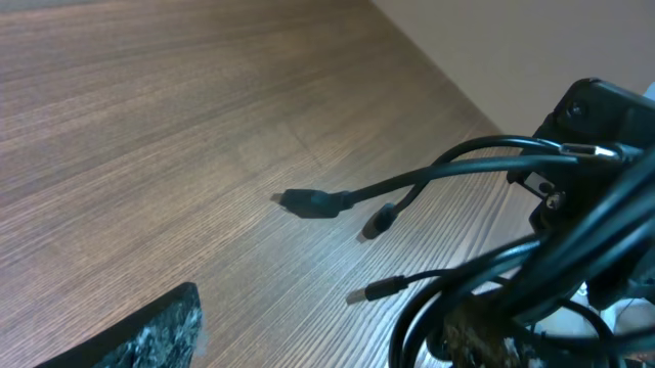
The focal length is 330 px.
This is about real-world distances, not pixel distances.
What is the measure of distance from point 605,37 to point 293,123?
0.59m

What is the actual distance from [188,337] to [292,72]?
521 millimetres

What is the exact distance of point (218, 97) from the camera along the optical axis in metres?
0.46

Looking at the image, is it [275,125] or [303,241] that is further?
[275,125]

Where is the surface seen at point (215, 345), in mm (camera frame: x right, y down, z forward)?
(-109, 156, 320)

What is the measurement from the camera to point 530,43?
66.4cm

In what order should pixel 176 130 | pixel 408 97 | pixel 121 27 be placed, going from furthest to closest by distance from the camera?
pixel 408 97
pixel 121 27
pixel 176 130

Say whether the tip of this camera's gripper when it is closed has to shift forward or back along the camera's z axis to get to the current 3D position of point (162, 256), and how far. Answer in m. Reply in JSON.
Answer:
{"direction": "forward", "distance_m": 0.242}

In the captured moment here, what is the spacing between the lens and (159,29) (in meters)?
0.48

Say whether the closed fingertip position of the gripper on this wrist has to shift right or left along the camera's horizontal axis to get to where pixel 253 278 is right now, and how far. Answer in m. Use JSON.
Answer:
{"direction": "left", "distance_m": 0.081}

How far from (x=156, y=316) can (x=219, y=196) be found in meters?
0.34

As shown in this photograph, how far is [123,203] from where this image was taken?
34.4 centimetres

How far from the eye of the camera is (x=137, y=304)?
1.011 ft

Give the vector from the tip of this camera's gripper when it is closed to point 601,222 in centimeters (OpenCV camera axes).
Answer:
(8.1, -2.3, 0.1)

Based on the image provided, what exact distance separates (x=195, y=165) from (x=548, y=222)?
36.3cm

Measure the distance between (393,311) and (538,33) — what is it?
2.011 ft

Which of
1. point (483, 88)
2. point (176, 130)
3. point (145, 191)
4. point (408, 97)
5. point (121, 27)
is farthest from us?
point (483, 88)

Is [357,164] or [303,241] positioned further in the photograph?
[357,164]

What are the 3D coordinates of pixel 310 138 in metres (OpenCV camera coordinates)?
(-0.026, -0.070, 0.502)

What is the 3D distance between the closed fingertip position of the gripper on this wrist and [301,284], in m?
0.30

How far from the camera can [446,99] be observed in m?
0.73

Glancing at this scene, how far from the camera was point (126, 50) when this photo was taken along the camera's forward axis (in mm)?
434

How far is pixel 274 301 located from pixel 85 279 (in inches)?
7.09

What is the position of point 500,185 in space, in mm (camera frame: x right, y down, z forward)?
(349, 1, 665)

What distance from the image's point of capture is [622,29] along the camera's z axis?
575mm

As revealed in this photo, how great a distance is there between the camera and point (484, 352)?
0.07 meters

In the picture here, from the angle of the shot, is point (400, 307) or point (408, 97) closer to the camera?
point (400, 307)
